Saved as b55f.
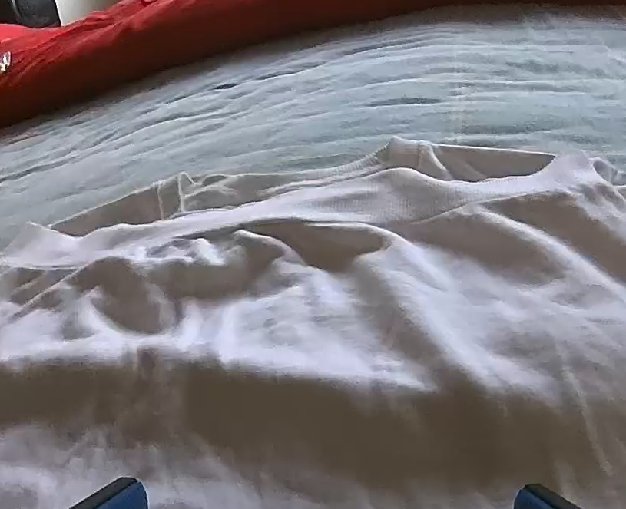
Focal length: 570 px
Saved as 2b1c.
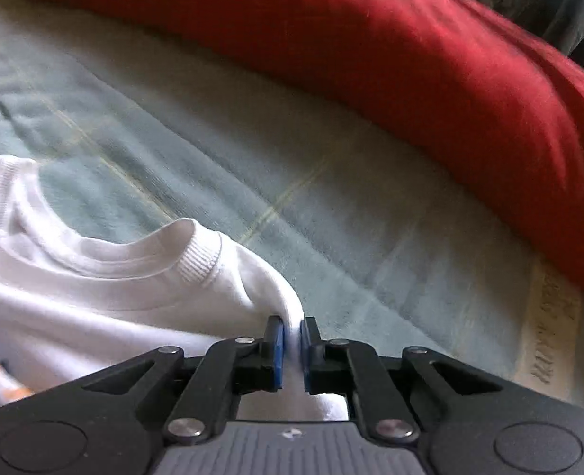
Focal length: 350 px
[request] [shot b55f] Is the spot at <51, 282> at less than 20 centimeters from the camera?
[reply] no
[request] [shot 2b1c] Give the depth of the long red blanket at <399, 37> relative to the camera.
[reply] 26.4 centimeters
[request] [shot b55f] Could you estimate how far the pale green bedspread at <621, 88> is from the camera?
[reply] 38.8 centimeters
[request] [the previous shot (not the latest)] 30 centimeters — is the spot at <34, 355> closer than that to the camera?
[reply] yes
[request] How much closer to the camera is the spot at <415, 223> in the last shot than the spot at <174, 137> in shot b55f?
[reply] 22.6 centimeters
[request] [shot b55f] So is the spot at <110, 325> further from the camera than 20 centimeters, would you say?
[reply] yes
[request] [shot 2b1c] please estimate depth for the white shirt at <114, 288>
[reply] 15.5 centimeters
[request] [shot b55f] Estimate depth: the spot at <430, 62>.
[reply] 49.8 centimeters
